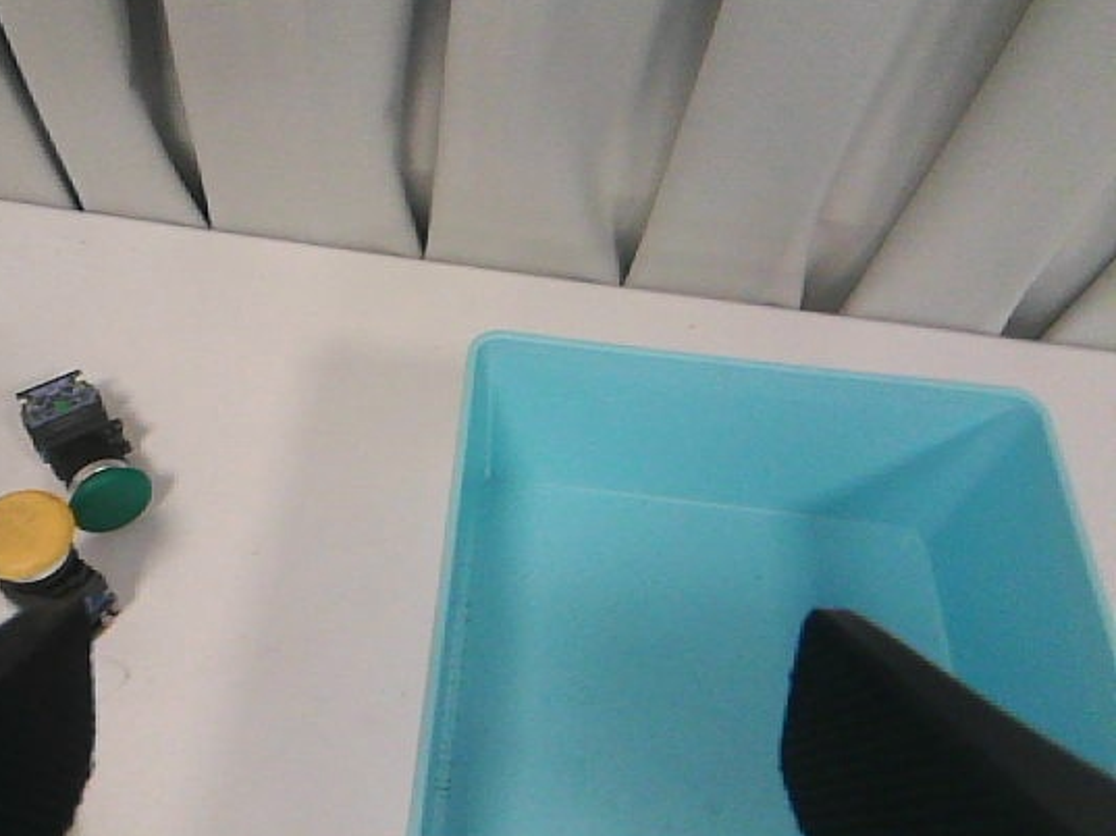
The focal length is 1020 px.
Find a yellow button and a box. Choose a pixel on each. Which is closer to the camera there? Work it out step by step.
Yellow button: at (23, 529), depth ≈ 39.6 cm
Box: at (661, 508), depth ≈ 50.3 cm
Compare the depths: 39.6 < 50.3
Closer: yellow button
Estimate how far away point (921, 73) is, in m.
0.462
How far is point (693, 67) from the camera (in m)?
0.483
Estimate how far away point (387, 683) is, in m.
0.452
